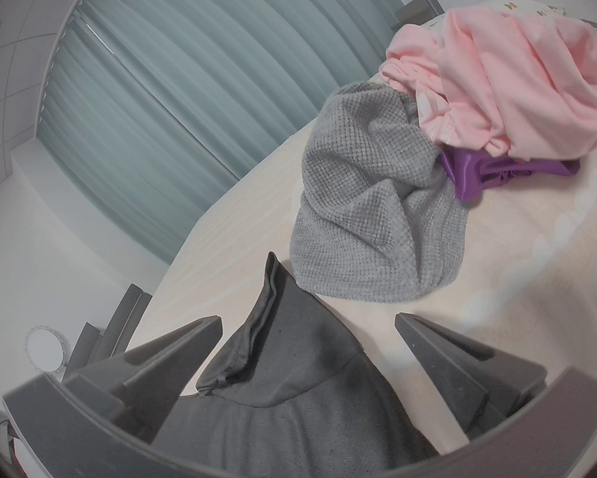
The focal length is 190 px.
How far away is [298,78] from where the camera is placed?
85.1 centimetres

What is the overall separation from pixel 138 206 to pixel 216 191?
3.142 ft

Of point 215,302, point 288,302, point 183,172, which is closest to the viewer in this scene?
point 288,302

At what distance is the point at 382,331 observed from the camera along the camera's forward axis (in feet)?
0.357

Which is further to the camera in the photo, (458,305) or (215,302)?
(215,302)

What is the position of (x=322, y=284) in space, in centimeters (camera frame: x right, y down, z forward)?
(1.9, 3.5, 14.4)

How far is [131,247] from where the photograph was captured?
1.831 m

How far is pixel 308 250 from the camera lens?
0.535 feet

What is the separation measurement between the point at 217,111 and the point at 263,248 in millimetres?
1169

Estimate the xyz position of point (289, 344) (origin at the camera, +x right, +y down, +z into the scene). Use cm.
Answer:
(-0.7, 7.9, 13.4)

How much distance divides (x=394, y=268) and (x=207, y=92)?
136.1cm

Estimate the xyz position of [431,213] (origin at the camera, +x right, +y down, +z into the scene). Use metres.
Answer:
(0.092, -0.017, 0.114)

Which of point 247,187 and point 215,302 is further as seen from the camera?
point 247,187

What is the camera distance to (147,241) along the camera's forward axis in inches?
75.18

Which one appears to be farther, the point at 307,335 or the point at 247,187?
the point at 247,187

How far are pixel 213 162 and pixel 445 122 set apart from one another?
1436 mm

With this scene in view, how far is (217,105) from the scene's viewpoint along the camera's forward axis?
96.6 cm

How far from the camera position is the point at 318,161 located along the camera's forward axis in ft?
0.427

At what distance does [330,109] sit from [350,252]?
0.101 m

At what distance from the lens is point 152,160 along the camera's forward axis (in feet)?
4.014

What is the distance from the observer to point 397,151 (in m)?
0.107

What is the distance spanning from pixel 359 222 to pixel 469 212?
88 mm

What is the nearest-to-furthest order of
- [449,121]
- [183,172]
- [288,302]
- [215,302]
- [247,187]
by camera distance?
[449,121] → [288,302] → [215,302] → [247,187] → [183,172]
